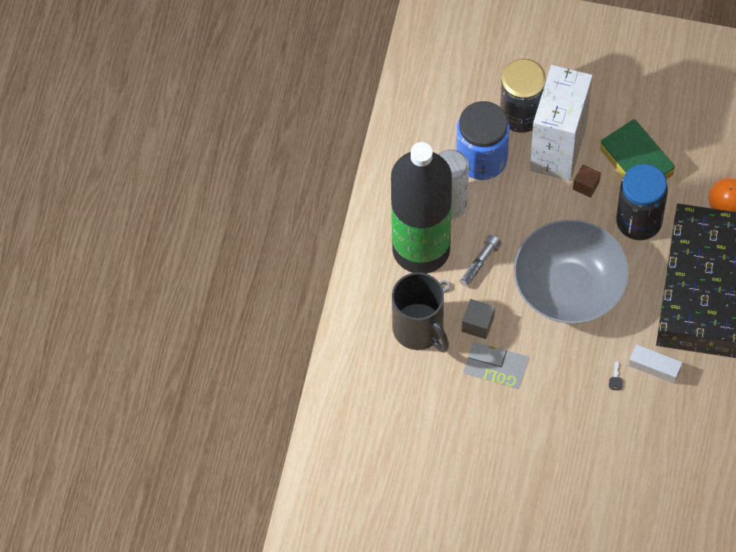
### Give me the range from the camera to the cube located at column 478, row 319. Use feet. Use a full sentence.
The cube located at column 478, row 319 appears at a camera distance of 14.2 feet.

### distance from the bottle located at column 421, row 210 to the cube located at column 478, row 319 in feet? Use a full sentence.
Taking depth into account, the bottle located at column 421, row 210 and the cube located at column 478, row 319 are 0.7 feet apart.

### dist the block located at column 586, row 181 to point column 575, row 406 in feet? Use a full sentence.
Going straight from the block located at column 586, row 181 to point column 575, row 406 covers 1.2 feet.

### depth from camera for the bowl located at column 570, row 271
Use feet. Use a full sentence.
In this image, the depth of the bowl located at column 570, row 271 is roughly 14.5 feet.

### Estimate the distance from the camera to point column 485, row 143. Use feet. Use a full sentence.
Along the camera's viewing axis, point column 485, row 143 is 14.3 feet out.

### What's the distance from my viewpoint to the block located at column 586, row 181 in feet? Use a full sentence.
In this image, the depth of the block located at column 586, row 181 is roughly 14.6 feet.

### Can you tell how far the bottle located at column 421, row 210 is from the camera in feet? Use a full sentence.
Measured from the camera, the bottle located at column 421, row 210 is 13.8 feet away.

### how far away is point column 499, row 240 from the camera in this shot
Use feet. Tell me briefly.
Point column 499, row 240 sits 14.5 feet from the camera.

